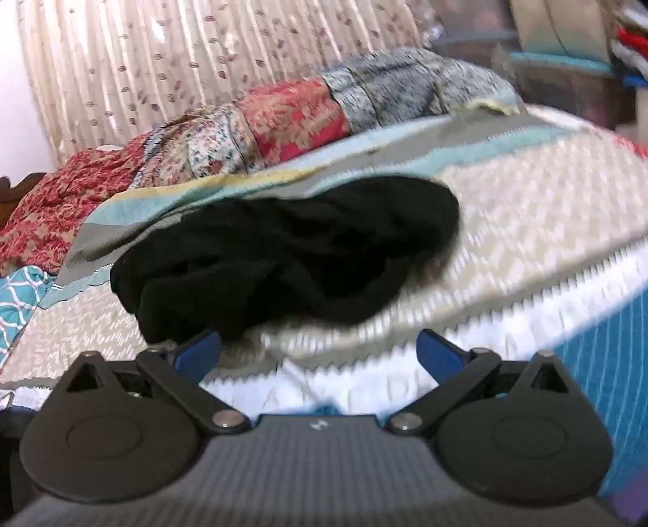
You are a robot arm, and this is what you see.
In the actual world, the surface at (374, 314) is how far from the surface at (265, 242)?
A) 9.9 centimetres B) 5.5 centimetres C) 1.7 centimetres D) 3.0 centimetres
A)
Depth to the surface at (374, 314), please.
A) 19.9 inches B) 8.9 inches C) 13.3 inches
B)
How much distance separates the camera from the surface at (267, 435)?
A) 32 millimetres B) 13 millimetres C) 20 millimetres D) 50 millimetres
D)
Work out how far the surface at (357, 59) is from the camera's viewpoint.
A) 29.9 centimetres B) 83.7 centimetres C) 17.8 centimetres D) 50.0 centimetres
B)
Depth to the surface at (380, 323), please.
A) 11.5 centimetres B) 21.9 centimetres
B)
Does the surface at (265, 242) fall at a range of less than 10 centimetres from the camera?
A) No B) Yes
A)
